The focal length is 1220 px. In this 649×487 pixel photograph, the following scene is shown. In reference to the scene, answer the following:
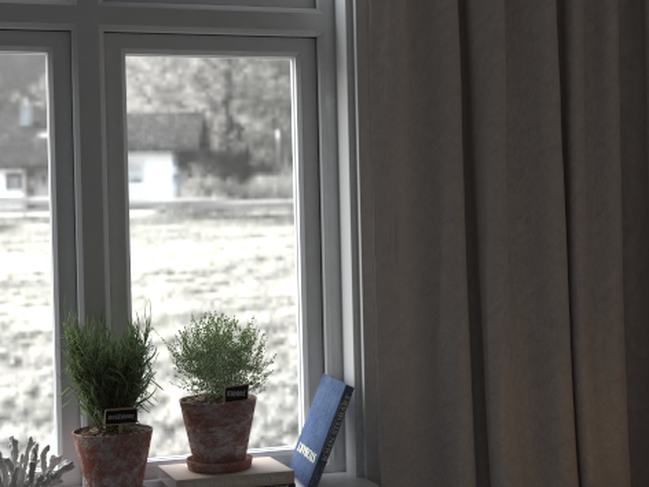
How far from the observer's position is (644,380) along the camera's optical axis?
2.66 meters

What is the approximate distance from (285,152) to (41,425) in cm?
76

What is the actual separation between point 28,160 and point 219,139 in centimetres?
40

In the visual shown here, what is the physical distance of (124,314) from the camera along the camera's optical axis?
248 centimetres

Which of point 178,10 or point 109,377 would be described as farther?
point 178,10

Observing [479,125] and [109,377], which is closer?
[109,377]

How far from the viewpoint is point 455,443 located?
2461mm

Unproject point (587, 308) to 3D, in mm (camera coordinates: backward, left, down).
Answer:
(-2562, -553, 137)

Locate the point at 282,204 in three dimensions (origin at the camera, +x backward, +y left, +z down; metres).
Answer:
(-2.61, 0.09, -0.08)

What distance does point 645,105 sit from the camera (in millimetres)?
2662

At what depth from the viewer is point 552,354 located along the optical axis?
2534 mm

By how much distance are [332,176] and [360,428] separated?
53 cm

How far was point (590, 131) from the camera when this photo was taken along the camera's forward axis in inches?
103

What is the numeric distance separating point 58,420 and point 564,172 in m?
1.18

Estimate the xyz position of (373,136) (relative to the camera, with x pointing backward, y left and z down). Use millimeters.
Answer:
(-2456, -98, -215)

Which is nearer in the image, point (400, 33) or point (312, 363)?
point (400, 33)

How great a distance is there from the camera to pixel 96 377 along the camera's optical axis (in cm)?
233

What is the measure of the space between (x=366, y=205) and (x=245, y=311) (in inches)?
13.6

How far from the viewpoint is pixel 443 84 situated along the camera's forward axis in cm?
246

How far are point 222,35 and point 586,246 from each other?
884 mm

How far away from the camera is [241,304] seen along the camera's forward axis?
2587 millimetres
